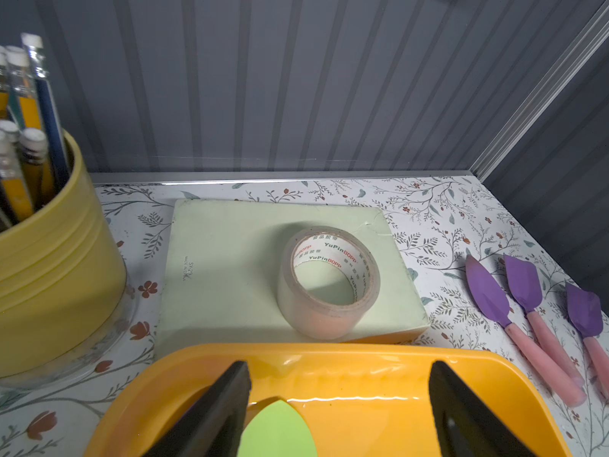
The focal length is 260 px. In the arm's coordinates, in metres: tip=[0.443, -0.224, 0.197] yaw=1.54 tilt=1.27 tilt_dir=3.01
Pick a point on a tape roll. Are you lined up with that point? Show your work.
Tape roll: pixel (321, 319)
Going straight down, the gripper lands at: (268, 443)
Gap right in the picture ≈ 0.021 m
Gap up in the picture ≈ 0.072 m
Picture right, in the arm's axes = (cos(yaw), sin(yaw)) = (cos(1.54), sin(1.54)) = (0.031, 1.000)
Picture up, in the arm's axes = (-sin(yaw), cos(yaw)) = (-1.000, 0.031)
Move = gap right * picture right + gap up * picture up = 0.021 * (0.031, 1.000) + 0.072 * (-1.000, 0.031) = (-0.071, 0.023) m
Goal = tip + move = (0.443, -0.224) + (-0.071, 0.023) = (0.372, -0.201) m
Length of the move = sqrt((-0.071)^2 + 0.023^2) = 0.075 m
Lined up (within 0.02 m)? 0.075 >= 0.02, so no
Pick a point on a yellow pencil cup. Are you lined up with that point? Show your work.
Yellow pencil cup: pixel (47, 269)
Going straight down, the gripper lands at: (268, 443)
Gap right in the picture ≈ -0.141 m
Gap up in the picture ≈ 0.048 m
Picture right, in the arm's axes = (cos(yaw), sin(yaw)) = (cos(1.54), sin(1.54)) = (0.031, 1.000)
Picture up, in the arm's axes = (-sin(yaw), cos(yaw)) = (-1.000, 0.031)
Move = gap right * picture right + gap up * picture up = -0.141 * (0.031, 1.000) + 0.048 * (-1.000, 0.031) = (-0.052, -0.140) m
Goal = tip + move = (0.443, -0.224) + (-0.052, -0.140) = (0.391, -0.364) m
Length of the move = sqrt((-0.052)^2 + (-0.140)^2) = 0.149 m
Lined up (within 0.02 m)? 0.149 >= 0.02, so no
